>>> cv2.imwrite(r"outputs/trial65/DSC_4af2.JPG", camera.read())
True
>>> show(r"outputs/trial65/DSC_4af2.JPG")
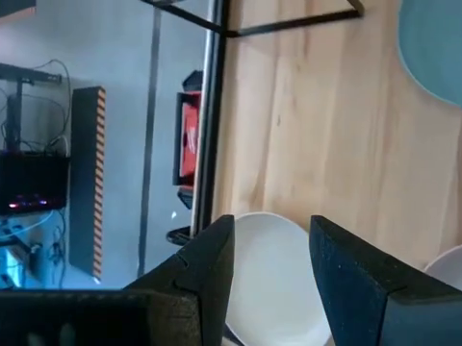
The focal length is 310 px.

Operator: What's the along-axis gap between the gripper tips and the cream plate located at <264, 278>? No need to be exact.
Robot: approx. 0.28 m
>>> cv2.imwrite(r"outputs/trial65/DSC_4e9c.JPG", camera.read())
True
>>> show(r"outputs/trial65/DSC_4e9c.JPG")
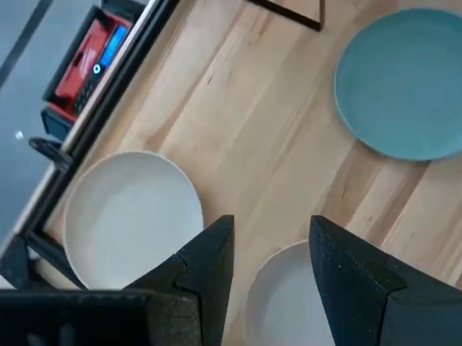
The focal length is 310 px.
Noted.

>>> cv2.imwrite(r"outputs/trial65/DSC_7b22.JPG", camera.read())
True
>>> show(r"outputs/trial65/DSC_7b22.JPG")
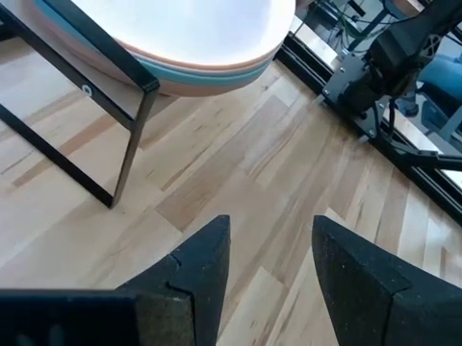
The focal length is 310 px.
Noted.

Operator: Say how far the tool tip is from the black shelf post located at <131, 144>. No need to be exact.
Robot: approx. 0.13 m
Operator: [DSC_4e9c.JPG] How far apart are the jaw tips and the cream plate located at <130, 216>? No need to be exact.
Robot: approx. 0.37 m
